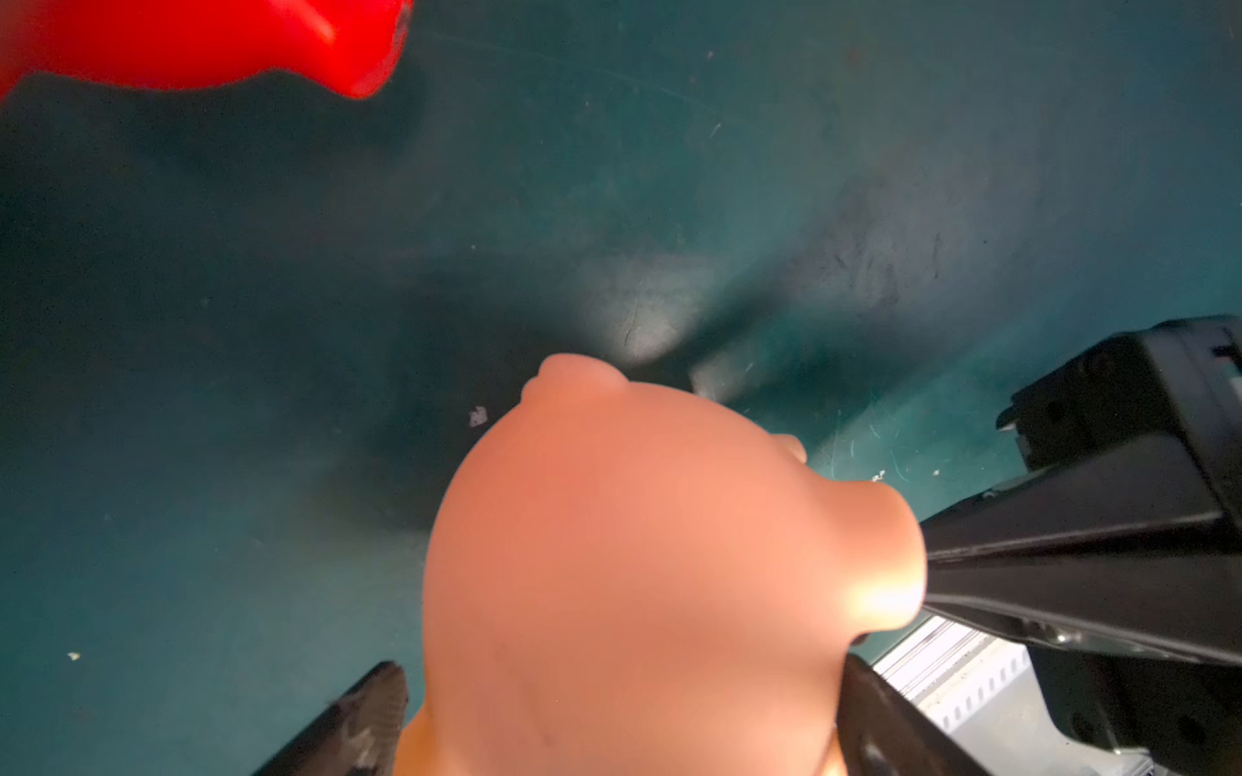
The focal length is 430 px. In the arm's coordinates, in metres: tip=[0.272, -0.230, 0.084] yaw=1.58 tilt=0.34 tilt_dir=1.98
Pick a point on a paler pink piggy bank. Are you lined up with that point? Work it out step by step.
Paler pink piggy bank: at (657, 583)
Spot straight below the gripper: (615, 646)
Gap right in the image ≈ 0.007 m
Gap up in the image ≈ 0.019 m
Image right, in the arm's axes = (cos(yaw), sin(yaw)) = (cos(1.58), sin(1.58)) = (-0.009, 1.000)
Image up, in the arm's axes = (-sin(yaw), cos(yaw)) = (-1.000, -0.009)
Move = gap right · image right + gap up · image up = 0.007 · (-0.009, 1.000) + 0.019 · (-1.000, -0.009) = (-0.019, 0.007) m
Goal = tip + move = (0.272, -0.230) + (-0.019, 0.007) = (0.253, -0.223) m
Distance to move = √((-0.019)² + 0.007²) = 0.02025 m
Lined up (within 0.02 m)? 0.02025 ≥ 0.02, so no
